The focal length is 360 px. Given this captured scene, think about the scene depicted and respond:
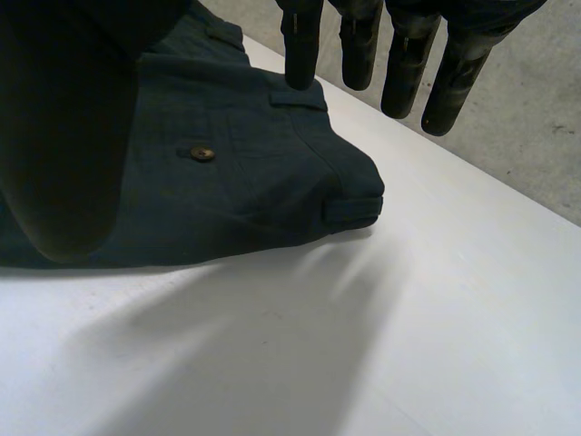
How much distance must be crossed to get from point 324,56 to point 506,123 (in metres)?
0.343

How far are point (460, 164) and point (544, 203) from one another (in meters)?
0.144

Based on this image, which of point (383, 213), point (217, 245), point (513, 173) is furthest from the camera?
point (513, 173)

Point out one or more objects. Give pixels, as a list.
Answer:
- shorts (254, 183)

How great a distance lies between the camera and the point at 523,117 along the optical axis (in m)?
0.552

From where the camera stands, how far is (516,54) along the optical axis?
532 mm

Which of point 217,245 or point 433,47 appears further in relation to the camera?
point 433,47

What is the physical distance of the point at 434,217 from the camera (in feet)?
1.477

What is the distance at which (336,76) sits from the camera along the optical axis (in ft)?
2.251

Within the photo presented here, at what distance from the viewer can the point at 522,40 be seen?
1.718 ft

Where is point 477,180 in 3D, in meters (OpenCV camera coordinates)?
(0.302, -0.055, 0.567)

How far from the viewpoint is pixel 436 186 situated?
50.8 cm

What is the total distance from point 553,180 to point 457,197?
0.186 m

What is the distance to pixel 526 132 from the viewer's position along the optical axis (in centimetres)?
55.5

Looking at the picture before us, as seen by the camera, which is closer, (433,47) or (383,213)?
(383,213)

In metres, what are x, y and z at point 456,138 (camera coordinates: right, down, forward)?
(0.289, -0.131, 0.610)

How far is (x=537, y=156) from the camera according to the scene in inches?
21.92

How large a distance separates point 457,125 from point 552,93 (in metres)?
0.133
